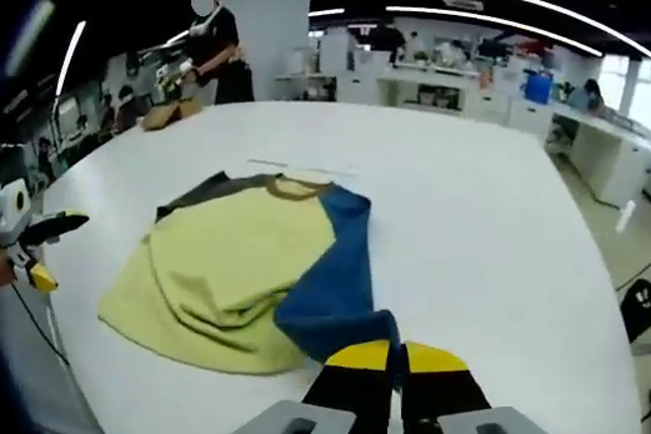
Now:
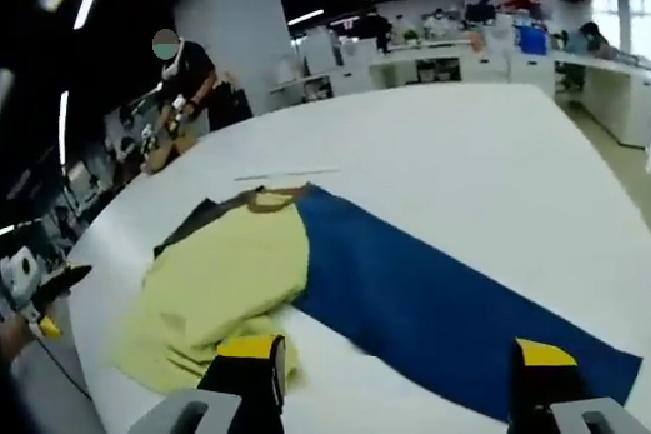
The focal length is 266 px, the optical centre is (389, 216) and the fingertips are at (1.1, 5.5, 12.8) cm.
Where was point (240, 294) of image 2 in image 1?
[265, 271]
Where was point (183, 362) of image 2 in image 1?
[201, 326]
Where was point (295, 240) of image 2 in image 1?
[320, 232]
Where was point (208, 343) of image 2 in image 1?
[232, 309]
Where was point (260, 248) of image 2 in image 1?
[284, 232]
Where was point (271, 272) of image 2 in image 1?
[295, 257]
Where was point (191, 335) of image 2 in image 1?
[216, 301]
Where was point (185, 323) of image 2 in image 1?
[208, 288]
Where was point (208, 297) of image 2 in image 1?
[230, 267]
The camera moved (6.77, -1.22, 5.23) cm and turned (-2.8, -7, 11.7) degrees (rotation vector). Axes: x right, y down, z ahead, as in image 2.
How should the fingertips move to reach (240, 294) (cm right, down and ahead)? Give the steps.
Same point in image 1: (265, 271)
Lens distortion: too large to triangulate
Depth by eye ≈ 23.6 cm
Right of the camera ≈ -15.5 cm
Down from the camera ≈ 8.1 cm
From the fingertips = (right, down, depth) − fingertips = (-15.5, 8.1, 23.6) − (1.1, 5.5, 12.8) = (-16.6, 2.6, 10.8) cm
Would closing now pinch that exact spot? no
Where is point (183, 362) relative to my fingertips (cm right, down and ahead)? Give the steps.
Same point in image 1: (201, 326)
Lens distortion: too large to triangulate
Depth by eye ≈ 17.7 cm
Right of the camera ≈ -21.0 cm
Down from the camera ≈ 14.8 cm
From the fingertips = (right, down, depth) − fingertips = (-21.0, 14.8, 17.7) − (1.1, 5.5, 12.8) = (-22.1, 9.3, 4.9) cm
Would closing now pinch that exact spot? no
